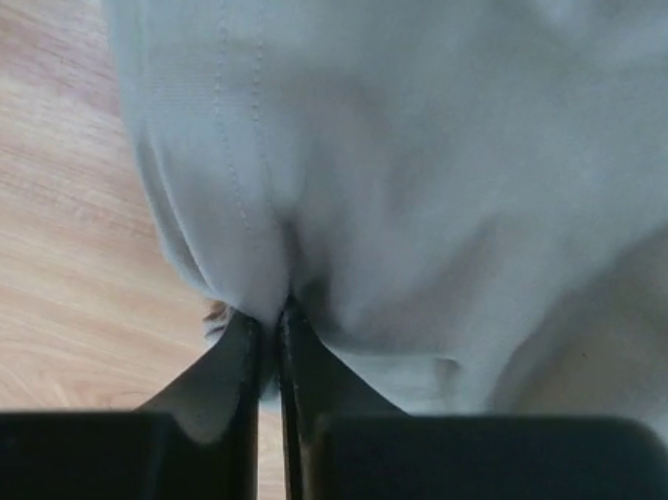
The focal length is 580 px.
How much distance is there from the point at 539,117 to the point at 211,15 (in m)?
0.082

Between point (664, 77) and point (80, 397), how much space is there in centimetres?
17.8

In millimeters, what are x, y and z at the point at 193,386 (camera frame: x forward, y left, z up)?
(90, 22, -22)

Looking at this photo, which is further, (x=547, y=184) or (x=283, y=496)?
(x=283, y=496)

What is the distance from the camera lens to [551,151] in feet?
0.484

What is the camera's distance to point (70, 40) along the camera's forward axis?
12.0 cm

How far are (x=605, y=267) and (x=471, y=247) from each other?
3.7cm

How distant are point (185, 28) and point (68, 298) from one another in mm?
80

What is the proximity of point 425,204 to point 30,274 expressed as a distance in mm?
108

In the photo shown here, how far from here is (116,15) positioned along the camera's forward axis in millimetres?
119

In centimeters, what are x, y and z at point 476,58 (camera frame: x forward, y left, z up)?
(13.6, -3.3, 4.5)

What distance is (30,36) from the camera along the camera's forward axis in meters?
0.119

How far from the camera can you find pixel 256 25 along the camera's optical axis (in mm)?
129

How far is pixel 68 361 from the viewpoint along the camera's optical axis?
0.164 meters

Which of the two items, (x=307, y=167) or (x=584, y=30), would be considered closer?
(x=584, y=30)

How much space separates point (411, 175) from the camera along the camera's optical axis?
5.96 inches

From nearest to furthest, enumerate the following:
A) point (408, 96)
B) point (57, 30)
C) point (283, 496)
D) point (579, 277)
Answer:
point (57, 30) < point (408, 96) < point (579, 277) < point (283, 496)

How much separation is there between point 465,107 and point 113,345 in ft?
0.380

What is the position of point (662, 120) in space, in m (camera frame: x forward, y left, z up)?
(0.143, -0.078, 0.031)

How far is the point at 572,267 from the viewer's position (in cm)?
16.0

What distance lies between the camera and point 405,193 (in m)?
0.153

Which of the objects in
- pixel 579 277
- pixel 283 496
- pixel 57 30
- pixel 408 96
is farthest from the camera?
pixel 283 496

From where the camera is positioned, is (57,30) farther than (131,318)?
No
